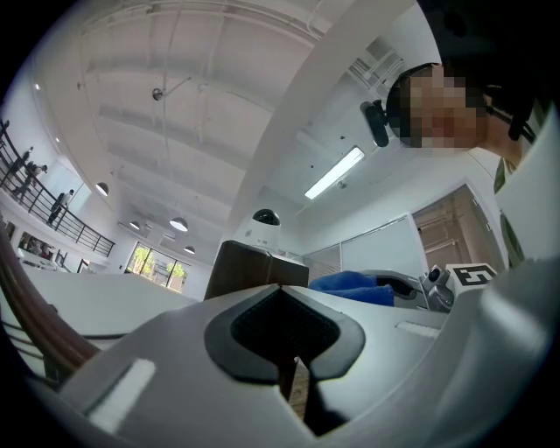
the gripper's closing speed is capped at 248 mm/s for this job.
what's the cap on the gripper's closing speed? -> the closing speed is capped at 248 mm/s.
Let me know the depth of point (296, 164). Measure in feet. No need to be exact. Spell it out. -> Nine feet
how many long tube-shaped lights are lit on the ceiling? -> one
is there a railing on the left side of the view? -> yes, there is
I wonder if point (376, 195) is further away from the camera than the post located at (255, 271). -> Yep
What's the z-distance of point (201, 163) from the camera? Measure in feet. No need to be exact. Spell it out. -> Eight feet
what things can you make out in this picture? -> gripper jaws, a brown block-like object, something blue, a black and white marker, ceiling lights, a railing, a window, a person
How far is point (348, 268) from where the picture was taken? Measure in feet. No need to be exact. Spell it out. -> Seven feet
